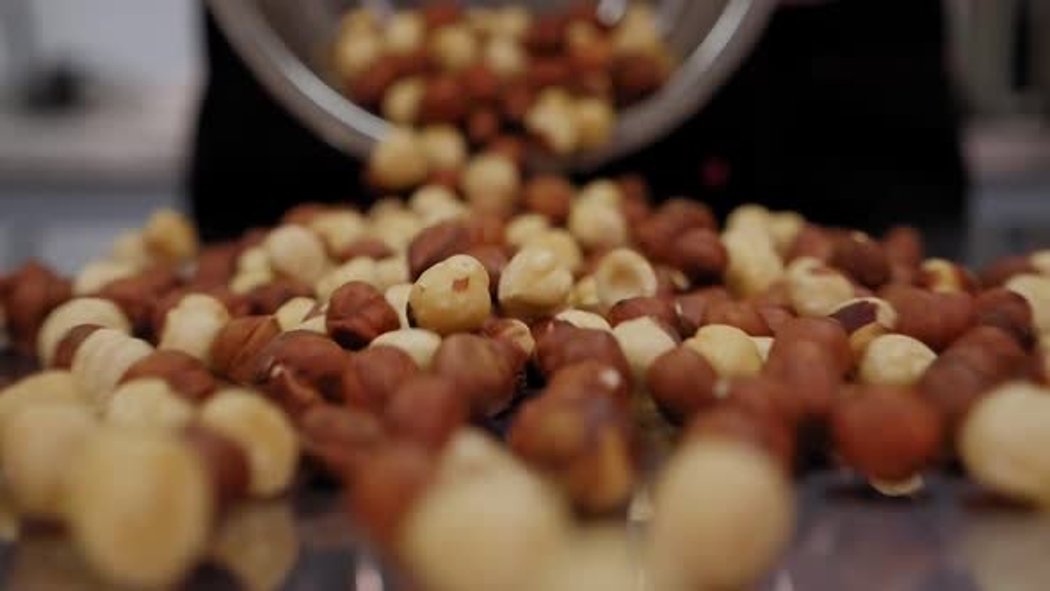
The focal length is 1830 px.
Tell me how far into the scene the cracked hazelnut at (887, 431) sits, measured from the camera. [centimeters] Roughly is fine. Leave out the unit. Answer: 21
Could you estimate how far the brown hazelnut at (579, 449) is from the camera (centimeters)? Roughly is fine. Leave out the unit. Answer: 19
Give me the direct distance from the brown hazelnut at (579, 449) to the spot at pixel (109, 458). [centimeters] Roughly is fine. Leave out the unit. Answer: 5
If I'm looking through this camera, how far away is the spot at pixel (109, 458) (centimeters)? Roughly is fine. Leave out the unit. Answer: 18
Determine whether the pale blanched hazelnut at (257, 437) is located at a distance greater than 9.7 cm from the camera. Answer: Yes
